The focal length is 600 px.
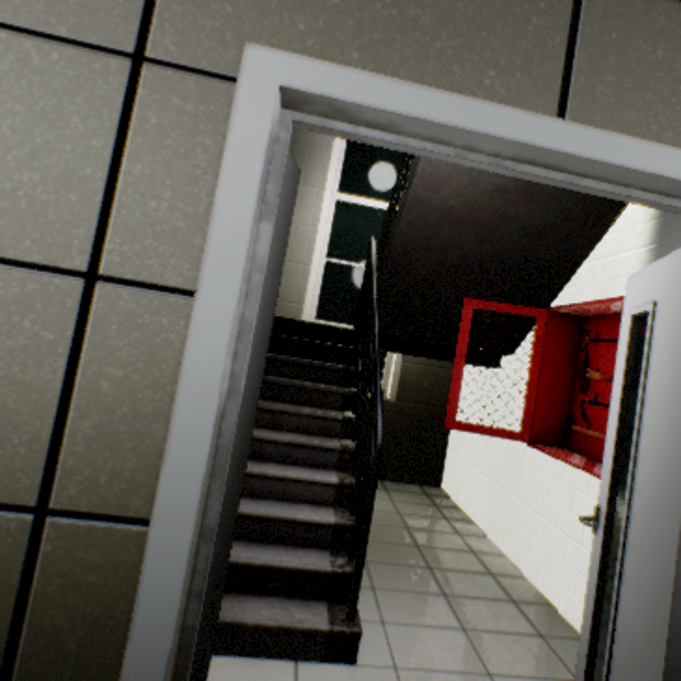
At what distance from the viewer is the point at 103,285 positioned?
1.36 meters

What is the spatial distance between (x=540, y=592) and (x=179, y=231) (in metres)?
4.12

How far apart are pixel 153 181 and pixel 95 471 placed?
64cm

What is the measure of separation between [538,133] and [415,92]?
0.31 meters

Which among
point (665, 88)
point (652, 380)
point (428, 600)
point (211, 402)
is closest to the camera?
point (211, 402)

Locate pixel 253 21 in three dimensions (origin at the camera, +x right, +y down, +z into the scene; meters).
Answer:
(-0.19, -0.74, 1.38)

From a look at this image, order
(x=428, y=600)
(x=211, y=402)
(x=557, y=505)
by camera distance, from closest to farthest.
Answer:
(x=211, y=402) → (x=428, y=600) → (x=557, y=505)

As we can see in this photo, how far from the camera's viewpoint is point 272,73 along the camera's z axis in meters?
1.33

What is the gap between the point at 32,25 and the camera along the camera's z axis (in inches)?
53.4

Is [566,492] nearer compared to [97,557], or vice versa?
[97,557]

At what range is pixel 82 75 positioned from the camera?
1.36m

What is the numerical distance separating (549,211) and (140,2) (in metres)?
3.32

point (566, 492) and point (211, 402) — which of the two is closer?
point (211, 402)

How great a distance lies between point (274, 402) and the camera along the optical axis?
4.72 meters

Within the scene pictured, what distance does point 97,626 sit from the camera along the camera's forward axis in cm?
136

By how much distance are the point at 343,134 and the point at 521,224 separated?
9.95ft

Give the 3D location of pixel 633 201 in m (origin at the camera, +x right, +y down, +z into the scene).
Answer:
(0.82, -0.39, 1.55)

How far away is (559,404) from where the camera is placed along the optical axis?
4.30m

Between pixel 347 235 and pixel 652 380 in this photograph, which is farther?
pixel 347 235

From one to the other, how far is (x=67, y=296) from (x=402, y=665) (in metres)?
2.66

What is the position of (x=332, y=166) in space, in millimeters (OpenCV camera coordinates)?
(-68, -2244, 7571)

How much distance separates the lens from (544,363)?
4297 millimetres

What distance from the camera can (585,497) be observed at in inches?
155
